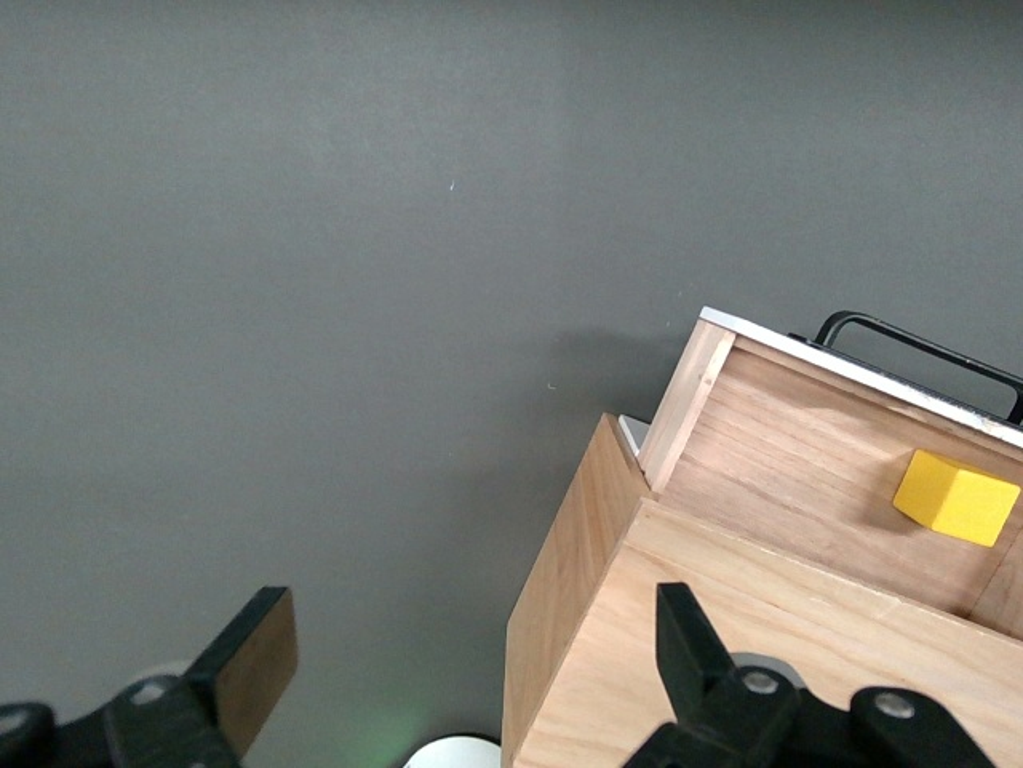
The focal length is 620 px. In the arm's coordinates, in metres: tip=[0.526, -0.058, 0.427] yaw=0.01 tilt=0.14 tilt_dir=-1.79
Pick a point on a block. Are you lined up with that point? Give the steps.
Block: pixel (947, 495)
Where the gripper would land: (519, 354)
Error right in the image ≈ 0.308 m
Error up in the image ≈ -0.079 m
Image right, in the arm's axes = (cos(yaw), sin(yaw)) = (cos(0.01), sin(0.01)) = (1.000, 0.010)
Image up, in the arm's axes = (-sin(yaw), cos(yaw)) = (-0.010, 1.000)
Move = error right × image right + error up × image up = 0.308 × (1.000, 0.010) + (-0.079) × (-0.010, 1.000) = (0.309, -0.076) m
New position = tip + move = (0.526, -0.058) + (0.309, -0.076) = (0.835, -0.134) m
Length of the move = √(0.309² + (-0.076)²) = 0.318 m
Lined up (within 0.02 m)? 0.318 ≥ 0.02, so no
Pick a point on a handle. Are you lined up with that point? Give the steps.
Handle: pixel (828, 332)
Where the gripper would land: (519, 354)
Error right in the image ≈ 0.219 m
Error up in the image ≈ 0.038 m
Image right, in the arm's axes = (cos(yaw), sin(yaw)) = (cos(0.01), sin(0.01)) = (1.000, 0.010)
Image up, in the arm's axes = (-sin(yaw), cos(yaw)) = (-0.010, 1.000)
Move = error right × image right + error up × image up = 0.219 × (1.000, 0.010) + 0.038 × (-0.010, 1.000) = (0.219, 0.040) m
New position = tip + move = (0.526, -0.058) + (0.219, 0.040) = (0.745, -0.018) m
Length of the move = √(0.219² + 0.040²) = 0.223 m
Lined up (within 0.02 m)? 0.223 ≥ 0.02, so no
